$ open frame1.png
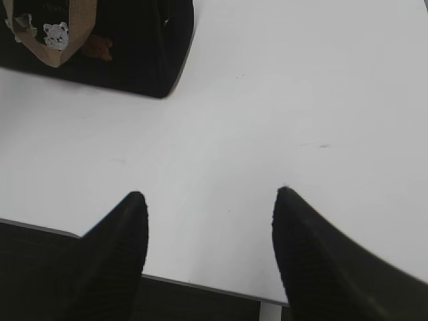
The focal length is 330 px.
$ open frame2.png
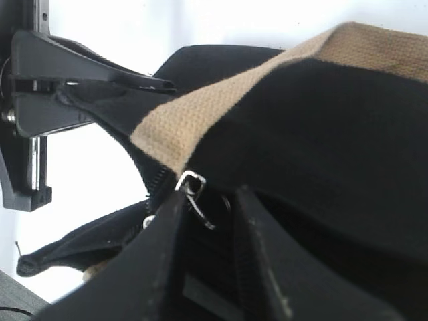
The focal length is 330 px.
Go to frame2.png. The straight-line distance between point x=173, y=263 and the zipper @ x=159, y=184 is 3 cm.
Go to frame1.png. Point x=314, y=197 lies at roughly 34 cm from the camera.
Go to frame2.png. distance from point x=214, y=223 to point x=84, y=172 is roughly 33 cm
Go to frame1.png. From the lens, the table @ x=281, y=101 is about 40 cm away.
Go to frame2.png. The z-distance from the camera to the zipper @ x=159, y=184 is 11 cm.
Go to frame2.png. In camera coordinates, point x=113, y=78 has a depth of 14 cm.
